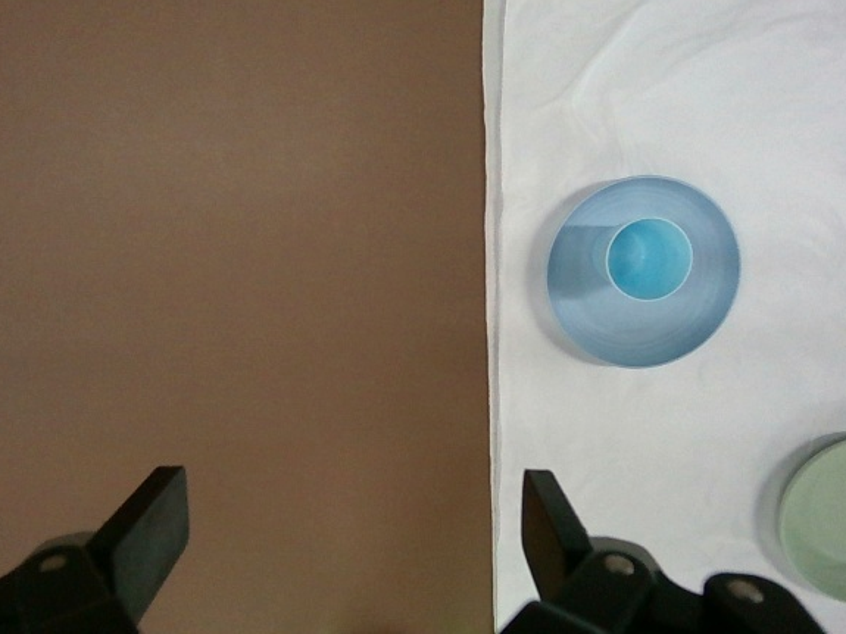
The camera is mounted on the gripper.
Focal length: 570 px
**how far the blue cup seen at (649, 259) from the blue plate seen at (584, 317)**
9 centimeters

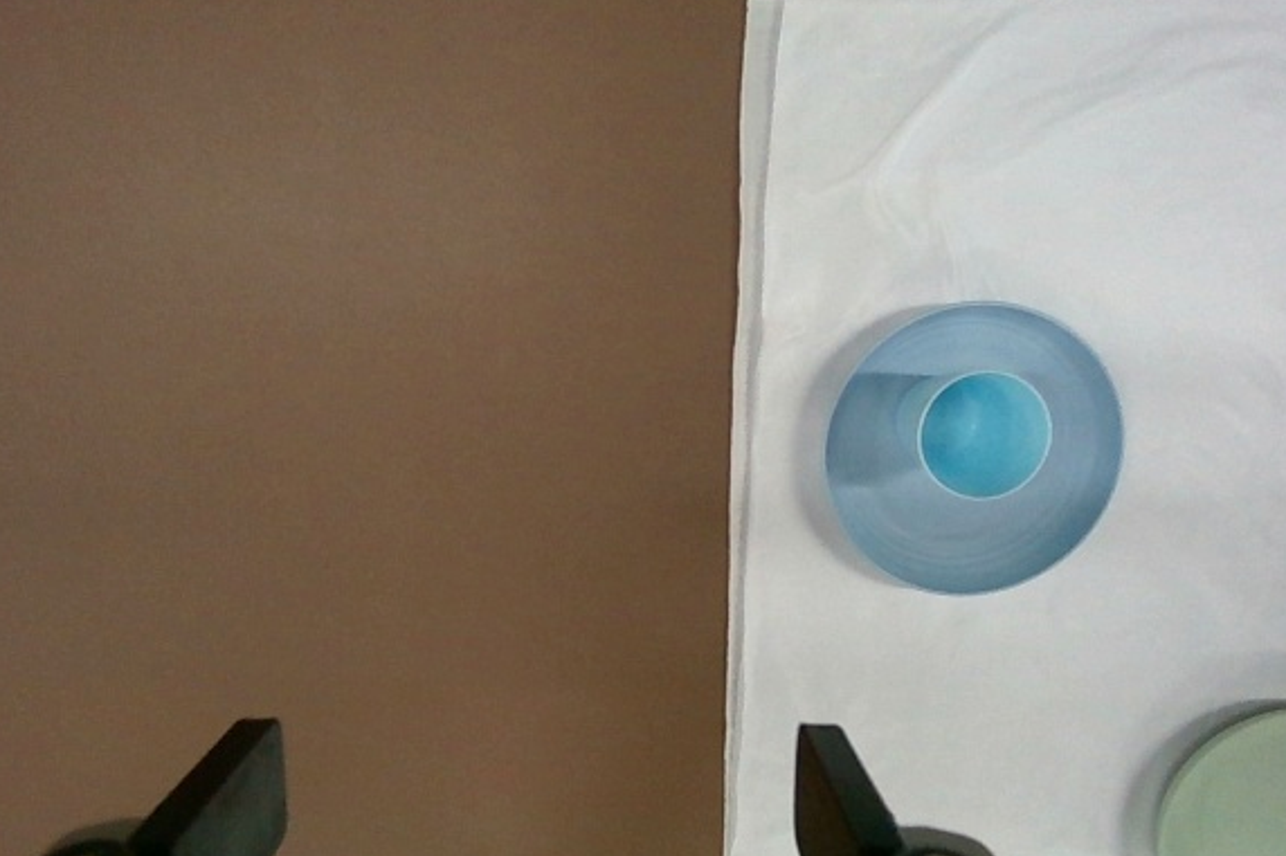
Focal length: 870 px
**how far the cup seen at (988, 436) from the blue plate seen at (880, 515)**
9 centimeters

